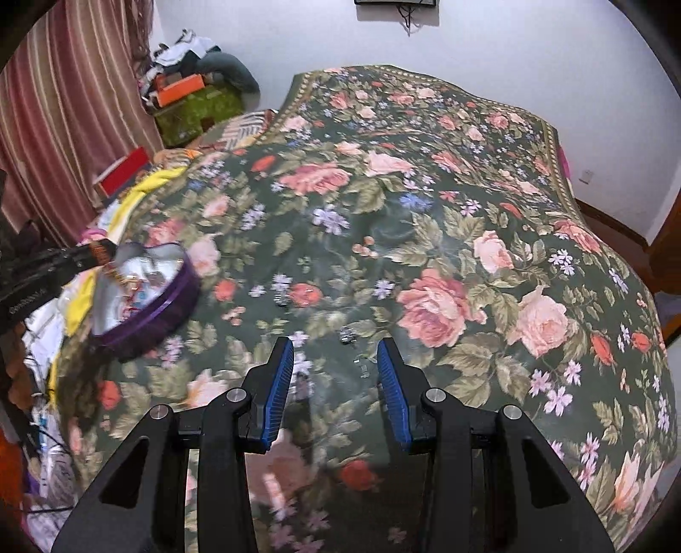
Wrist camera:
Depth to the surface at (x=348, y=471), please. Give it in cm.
11.1

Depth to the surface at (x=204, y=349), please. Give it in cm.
16.2

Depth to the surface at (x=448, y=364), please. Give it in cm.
13.1

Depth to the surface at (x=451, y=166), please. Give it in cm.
31.3

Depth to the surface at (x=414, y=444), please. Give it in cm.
6.3

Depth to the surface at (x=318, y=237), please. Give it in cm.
19.7

